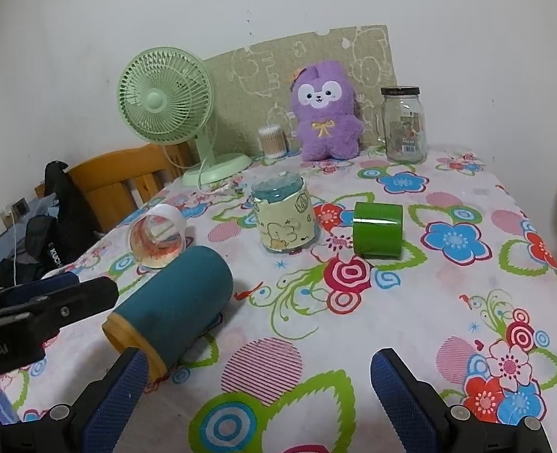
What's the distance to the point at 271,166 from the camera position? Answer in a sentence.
The range from the camera to the point at 271,166 is 63.3 cm.
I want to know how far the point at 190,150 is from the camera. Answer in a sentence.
From the lens, the point at 190,150 is about 80.2 cm away.
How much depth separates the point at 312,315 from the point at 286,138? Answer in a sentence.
The extra depth of the point at 286,138 over the point at 312,315 is 47.9 cm.
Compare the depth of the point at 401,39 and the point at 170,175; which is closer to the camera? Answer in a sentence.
Between the point at 401,39 and the point at 170,175, the one that comes first in depth is the point at 401,39.
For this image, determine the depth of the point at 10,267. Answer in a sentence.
The distance between the lens and the point at 10,267 is 80.1 cm.
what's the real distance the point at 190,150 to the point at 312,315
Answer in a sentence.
A straight line from the point at 190,150 to the point at 312,315 would be 70.4 cm long.
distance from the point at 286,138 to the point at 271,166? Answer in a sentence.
distance from the point at 286,138 to the point at 271,166 is roughly 12.1 cm
